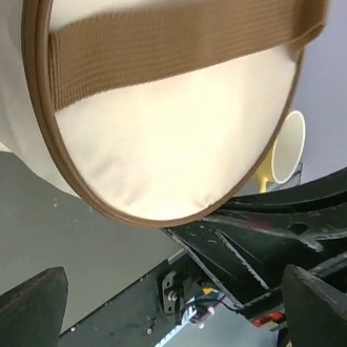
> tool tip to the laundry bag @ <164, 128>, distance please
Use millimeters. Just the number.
69
